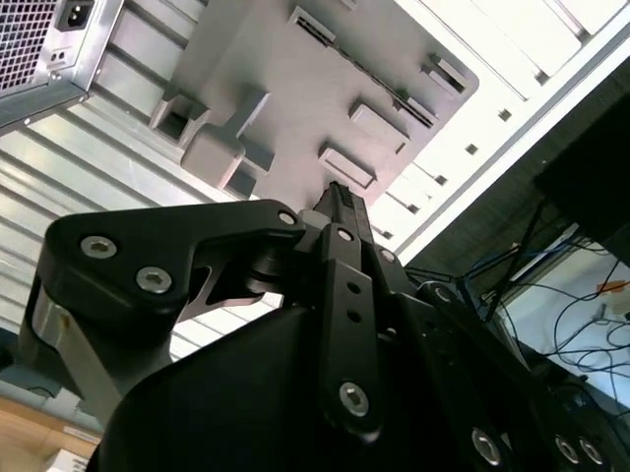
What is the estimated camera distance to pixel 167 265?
0.264 feet

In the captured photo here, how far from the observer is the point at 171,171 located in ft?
1.27

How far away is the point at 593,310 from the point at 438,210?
1.28 meters

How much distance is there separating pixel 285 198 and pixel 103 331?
0.32m

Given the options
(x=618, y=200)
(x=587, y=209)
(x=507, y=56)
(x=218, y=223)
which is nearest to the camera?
(x=218, y=223)

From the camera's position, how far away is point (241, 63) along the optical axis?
32.6 cm

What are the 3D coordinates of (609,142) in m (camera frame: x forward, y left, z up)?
(1.054, -0.809, 0.249)

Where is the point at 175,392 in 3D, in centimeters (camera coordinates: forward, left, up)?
(6.1, 2.2, -2.5)

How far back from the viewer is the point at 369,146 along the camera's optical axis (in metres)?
0.36

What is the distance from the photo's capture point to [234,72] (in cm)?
33.0

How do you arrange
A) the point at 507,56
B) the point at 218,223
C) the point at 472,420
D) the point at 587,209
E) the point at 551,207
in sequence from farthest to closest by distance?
1. the point at 551,207
2. the point at 587,209
3. the point at 507,56
4. the point at 218,223
5. the point at 472,420

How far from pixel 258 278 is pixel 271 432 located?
54 mm

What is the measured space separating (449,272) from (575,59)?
3.845ft

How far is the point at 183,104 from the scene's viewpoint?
337mm

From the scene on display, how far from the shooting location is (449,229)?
133.0 centimetres

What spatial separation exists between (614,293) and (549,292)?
214 mm

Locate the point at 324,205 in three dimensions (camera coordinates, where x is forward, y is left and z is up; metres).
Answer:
(0.157, -0.004, 0.011)

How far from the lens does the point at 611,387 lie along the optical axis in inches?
61.03

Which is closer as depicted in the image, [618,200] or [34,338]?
[34,338]

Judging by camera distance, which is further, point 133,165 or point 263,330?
point 133,165

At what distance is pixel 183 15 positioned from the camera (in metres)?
0.31

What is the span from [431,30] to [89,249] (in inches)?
12.58

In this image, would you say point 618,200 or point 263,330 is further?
point 618,200
